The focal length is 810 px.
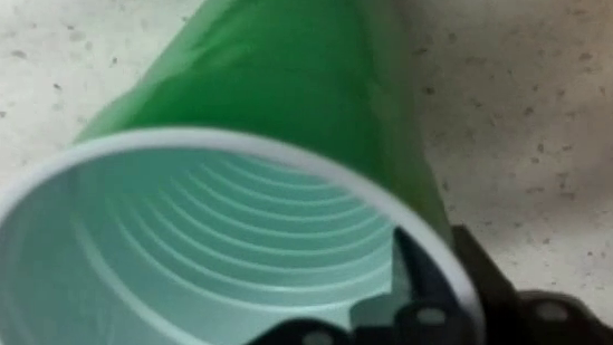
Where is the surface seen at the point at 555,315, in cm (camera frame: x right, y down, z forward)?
(3.8, 2.2, 12.5)

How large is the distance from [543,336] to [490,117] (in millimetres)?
155

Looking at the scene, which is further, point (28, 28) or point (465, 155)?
point (465, 155)

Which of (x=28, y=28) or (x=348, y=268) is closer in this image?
(x=348, y=268)

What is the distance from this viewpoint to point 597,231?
29.5 centimetres

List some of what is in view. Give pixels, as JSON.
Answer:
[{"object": "green tapered plastic cup", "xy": [295, 57]}]

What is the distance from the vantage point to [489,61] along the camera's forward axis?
0.255m

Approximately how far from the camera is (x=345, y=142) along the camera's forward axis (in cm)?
12.5

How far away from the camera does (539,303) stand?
0.423 ft

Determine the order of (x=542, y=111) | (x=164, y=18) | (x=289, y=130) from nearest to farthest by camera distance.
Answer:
(x=289, y=130) < (x=164, y=18) < (x=542, y=111)

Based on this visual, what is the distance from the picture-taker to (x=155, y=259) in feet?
0.621

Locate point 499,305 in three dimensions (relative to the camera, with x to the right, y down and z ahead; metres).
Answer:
(0.031, 0.021, 0.131)

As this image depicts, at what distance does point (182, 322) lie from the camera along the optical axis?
0.611ft

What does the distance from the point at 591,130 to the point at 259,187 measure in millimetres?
121

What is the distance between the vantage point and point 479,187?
28.1cm

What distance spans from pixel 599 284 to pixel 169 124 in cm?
23.5

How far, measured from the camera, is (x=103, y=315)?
17.4cm

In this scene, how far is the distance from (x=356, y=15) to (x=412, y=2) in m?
0.058
